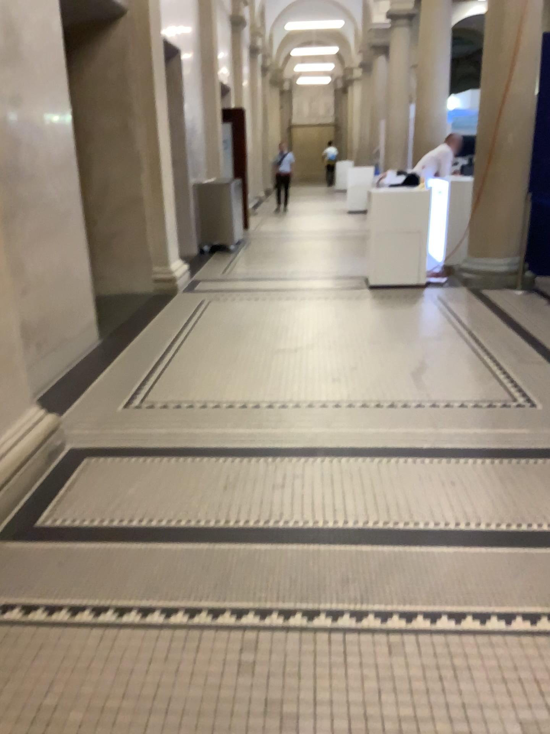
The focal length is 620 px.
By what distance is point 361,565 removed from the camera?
87.7 inches

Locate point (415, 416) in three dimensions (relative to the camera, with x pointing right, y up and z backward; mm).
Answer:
(795, -319, -3471)

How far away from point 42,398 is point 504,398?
2.80 metres

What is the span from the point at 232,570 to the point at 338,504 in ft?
2.02

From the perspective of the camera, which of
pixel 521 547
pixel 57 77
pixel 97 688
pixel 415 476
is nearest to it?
pixel 97 688

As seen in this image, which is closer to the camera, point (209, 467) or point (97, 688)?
point (97, 688)

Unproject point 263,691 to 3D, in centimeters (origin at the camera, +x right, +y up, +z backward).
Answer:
(-3, -94, -175)

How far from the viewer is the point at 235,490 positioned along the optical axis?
2.76 metres

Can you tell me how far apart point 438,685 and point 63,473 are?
193 centimetres

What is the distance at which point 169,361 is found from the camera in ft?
14.6

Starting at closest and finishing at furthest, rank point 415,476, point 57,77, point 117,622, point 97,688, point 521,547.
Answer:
point 97,688, point 117,622, point 521,547, point 415,476, point 57,77

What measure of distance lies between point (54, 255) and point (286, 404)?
1.88 meters

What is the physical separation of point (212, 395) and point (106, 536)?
4.96 ft

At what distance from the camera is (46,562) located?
2.29 m

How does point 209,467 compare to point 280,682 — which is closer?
point 280,682

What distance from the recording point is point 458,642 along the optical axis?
1.80 meters

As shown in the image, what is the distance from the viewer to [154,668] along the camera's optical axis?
180cm

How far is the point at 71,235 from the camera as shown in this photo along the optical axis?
4562 millimetres

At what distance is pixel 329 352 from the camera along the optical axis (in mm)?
4582

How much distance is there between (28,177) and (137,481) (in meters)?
2.07

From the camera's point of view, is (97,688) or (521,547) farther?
(521,547)

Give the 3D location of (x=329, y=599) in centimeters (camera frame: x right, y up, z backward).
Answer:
(18, -79, -204)

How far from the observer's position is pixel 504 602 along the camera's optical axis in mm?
2018
